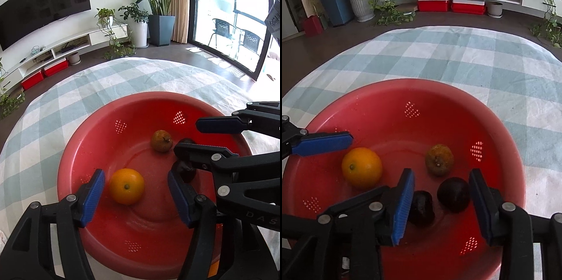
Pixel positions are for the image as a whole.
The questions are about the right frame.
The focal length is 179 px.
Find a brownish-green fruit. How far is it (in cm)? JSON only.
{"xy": [439, 159], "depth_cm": 15.5}
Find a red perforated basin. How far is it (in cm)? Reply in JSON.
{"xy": [512, 147], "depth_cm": 12.0}
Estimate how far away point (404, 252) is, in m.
0.12
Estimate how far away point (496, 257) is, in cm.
7.8
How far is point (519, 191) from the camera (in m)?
0.10
